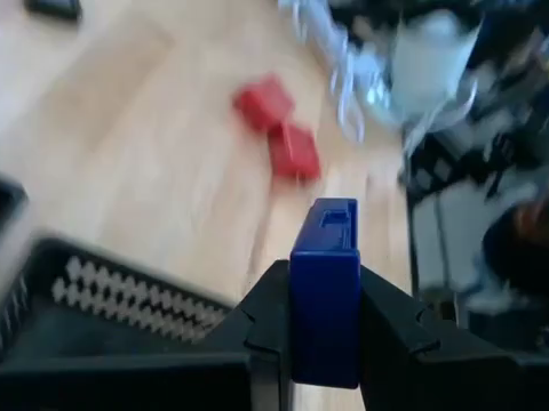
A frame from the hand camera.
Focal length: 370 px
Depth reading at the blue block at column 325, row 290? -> The z-distance from the camera to the blue block at column 325, row 290 is 0.083 m.
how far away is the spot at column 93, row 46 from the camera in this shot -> The range from the camera to the spot at column 93, row 46 is 0.294 m.
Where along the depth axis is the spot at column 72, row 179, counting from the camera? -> The spot at column 72, row 179 is at a depth of 0.241 m.
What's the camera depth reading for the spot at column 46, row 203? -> The spot at column 46, row 203 has a depth from the camera of 0.224 m.
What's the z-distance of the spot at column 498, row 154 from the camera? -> The depth of the spot at column 498, row 154 is 0.748 m.
